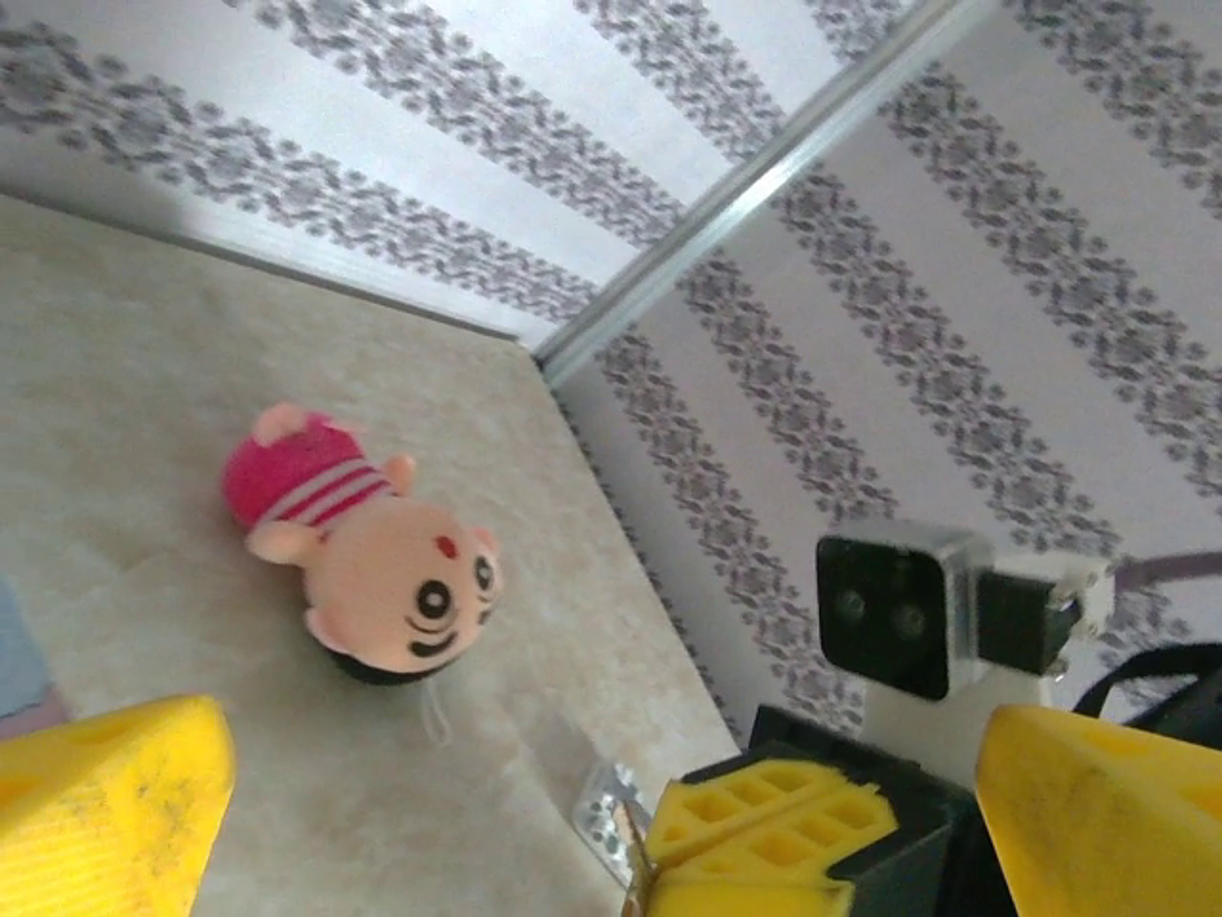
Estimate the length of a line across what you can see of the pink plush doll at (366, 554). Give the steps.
Actual size ≈ 17.0 cm
Opposite edges: (245, 441), (466, 647)
Apparent size = sqrt((466 - 245)^2 + (647 - 441)^2) = 302 px
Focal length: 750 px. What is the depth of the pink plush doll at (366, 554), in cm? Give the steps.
Distance from the camera = focal length * actual size / apparent size = 750 * 17.0 / 302 = 42.2 cm
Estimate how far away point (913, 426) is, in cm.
71.5
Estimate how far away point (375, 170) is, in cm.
59.2
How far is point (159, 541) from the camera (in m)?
0.399
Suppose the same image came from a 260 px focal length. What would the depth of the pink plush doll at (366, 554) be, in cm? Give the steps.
Distance from the camera = focal length * actual size / apparent size = 260 * 17.0 / 302 = 14.6 cm
